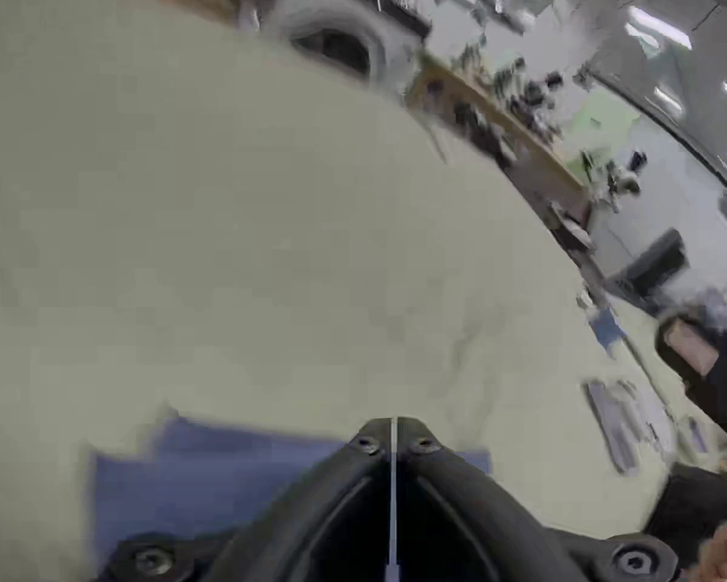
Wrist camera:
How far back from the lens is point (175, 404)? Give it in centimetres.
I'd say 17.4 centimetres.
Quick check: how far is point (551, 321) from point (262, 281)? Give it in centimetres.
Somewhere around 50.2 centimetres.
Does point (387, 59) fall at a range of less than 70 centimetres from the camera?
nope
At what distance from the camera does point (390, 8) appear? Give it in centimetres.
Point (390, 8) sits about 97.0 centimetres away.
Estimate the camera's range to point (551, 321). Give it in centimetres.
54.9 centimetres or so.
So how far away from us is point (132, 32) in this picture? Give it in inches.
16.9 inches.
